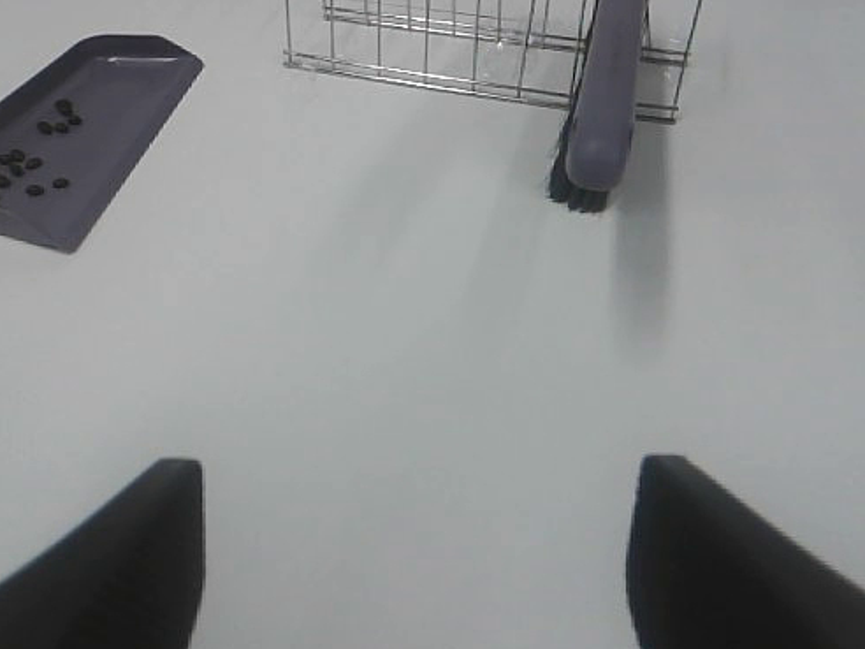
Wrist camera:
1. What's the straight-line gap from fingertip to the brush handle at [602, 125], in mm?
Approximately 320 mm.
